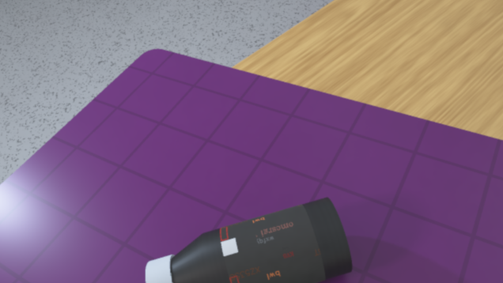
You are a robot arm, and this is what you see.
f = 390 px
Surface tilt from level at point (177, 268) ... 23°
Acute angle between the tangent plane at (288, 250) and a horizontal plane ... 27°
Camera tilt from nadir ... 42°
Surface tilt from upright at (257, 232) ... 79°
